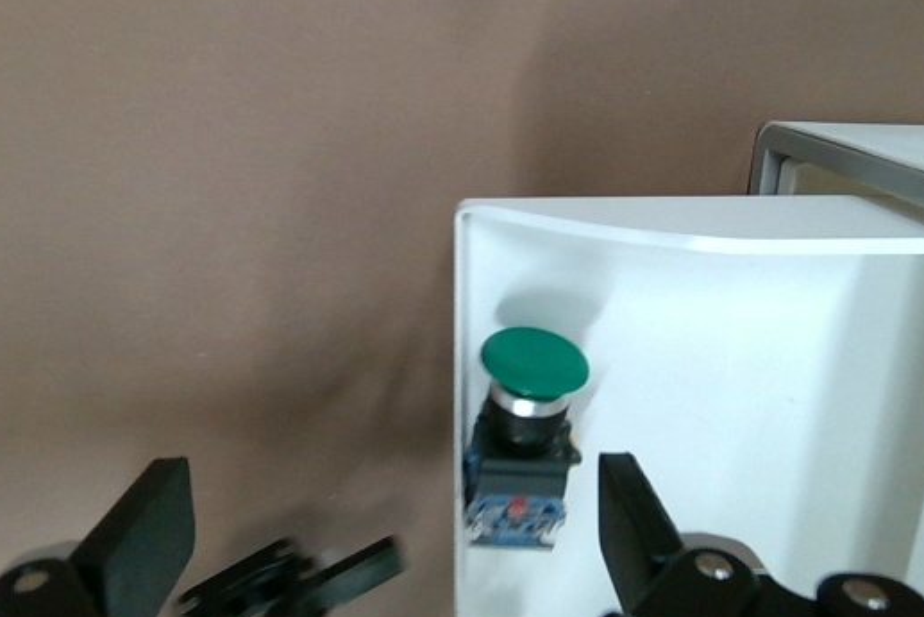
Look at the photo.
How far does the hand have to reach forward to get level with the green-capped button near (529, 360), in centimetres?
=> 7.4 cm.
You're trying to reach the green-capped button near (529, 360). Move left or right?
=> Right.
